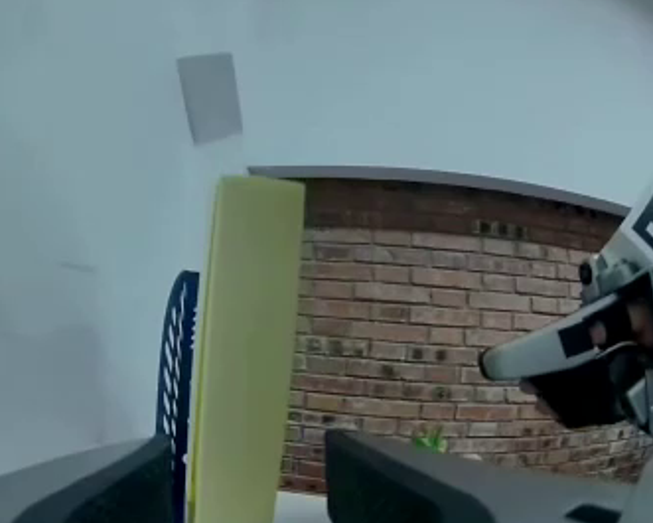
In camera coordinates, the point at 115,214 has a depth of 43 cm.
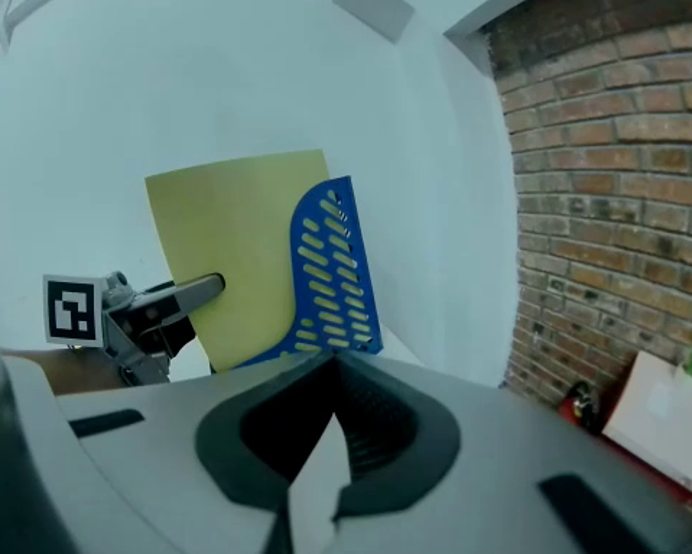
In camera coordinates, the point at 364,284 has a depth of 32 cm.
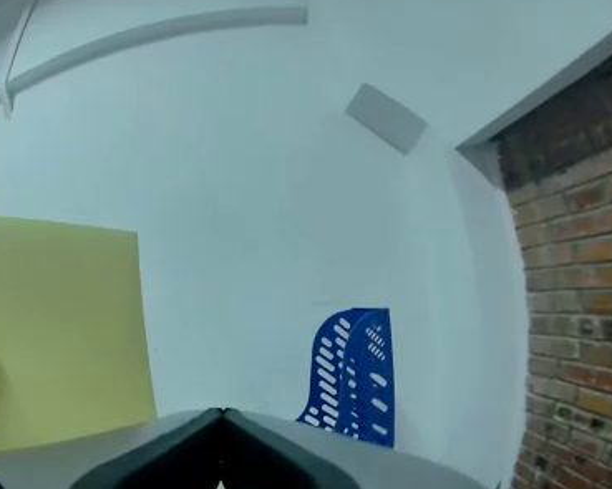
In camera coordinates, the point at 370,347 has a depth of 38 cm.
